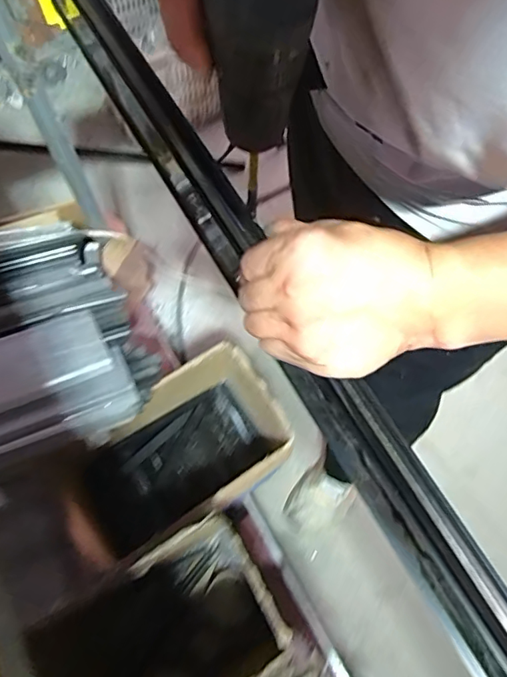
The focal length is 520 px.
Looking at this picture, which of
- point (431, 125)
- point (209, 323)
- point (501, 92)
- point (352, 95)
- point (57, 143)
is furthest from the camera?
point (209, 323)

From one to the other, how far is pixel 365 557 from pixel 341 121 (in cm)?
98.6

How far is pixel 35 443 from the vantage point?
0.717 metres

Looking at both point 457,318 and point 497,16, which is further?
point 457,318

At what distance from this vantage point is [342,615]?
105.9 cm

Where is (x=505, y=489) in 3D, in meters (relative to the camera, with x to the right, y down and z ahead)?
(0.570, 0.340, 1.179)

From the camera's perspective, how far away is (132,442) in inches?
38.21

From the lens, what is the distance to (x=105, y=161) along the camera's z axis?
4.757ft

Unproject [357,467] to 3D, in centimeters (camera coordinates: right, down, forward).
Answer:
(7.4, 9.1, 37.0)

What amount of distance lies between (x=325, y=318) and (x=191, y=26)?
15.3 cm

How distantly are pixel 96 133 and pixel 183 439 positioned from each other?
3.418 ft

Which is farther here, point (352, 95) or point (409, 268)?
point (352, 95)

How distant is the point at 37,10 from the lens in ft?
1.860

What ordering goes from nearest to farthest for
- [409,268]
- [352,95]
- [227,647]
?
[409,268], [352,95], [227,647]

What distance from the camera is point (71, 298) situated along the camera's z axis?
0.798m

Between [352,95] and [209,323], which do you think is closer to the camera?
[352,95]

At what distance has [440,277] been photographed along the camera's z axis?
0.284m

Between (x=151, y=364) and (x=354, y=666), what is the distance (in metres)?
0.723

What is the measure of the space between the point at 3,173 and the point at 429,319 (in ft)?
5.110

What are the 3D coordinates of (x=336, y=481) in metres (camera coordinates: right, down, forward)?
(0.174, 0.299, 1.094)

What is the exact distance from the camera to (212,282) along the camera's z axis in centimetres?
134.1

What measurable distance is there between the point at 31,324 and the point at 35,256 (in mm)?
130

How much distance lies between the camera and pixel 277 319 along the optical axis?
30.3 cm
